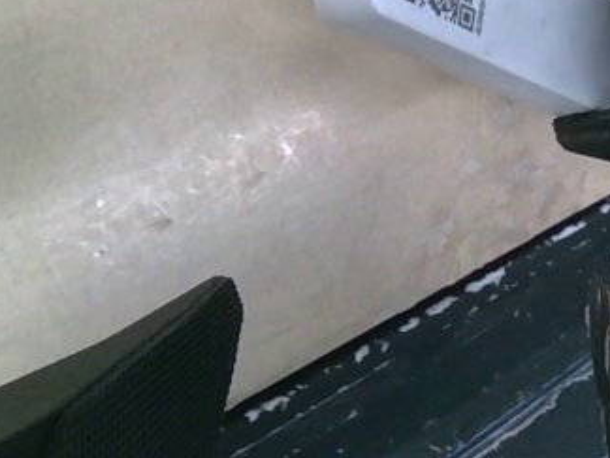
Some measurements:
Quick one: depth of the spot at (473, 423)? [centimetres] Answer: Roughly 31.1 centimetres
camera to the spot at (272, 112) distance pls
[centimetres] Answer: Roughly 24.3 centimetres
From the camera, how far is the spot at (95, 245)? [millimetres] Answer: Roughly 228 millimetres
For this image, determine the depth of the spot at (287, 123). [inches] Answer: Roughly 9.7 inches
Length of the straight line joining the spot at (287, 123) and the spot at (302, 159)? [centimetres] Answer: Roughly 1.2 centimetres
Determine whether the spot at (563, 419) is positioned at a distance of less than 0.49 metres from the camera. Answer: Yep
